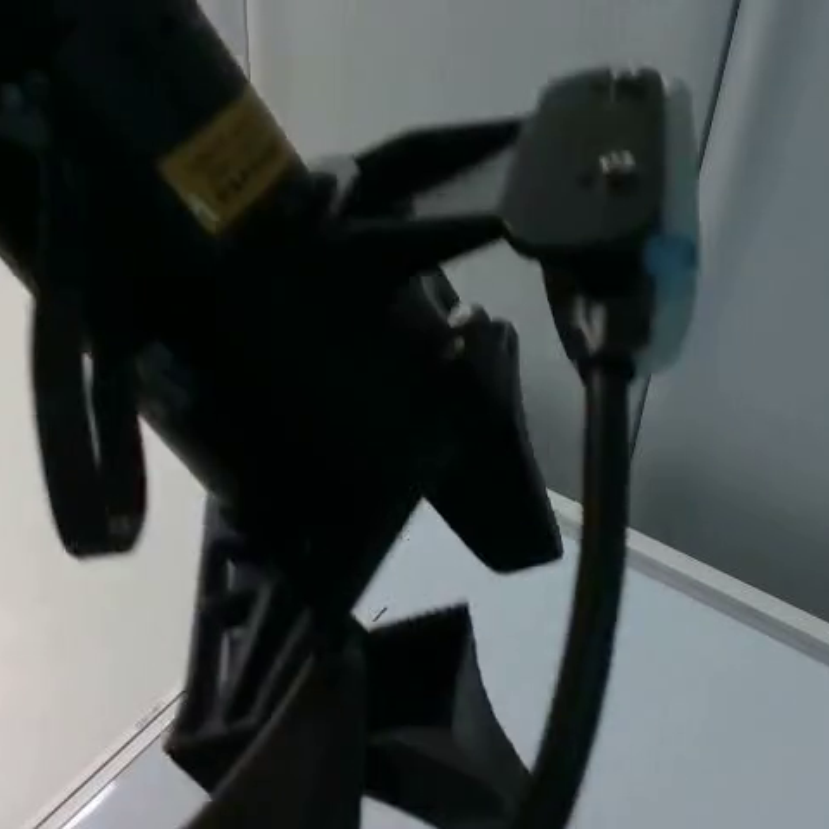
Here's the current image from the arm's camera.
<question>What's the depth to the yellow label?
Options: 16.9 cm | 26.4 cm</question>
<answer>16.9 cm</answer>
<question>Determine the physical width of the yellow label.</question>
<answer>1.5 cm.</answer>
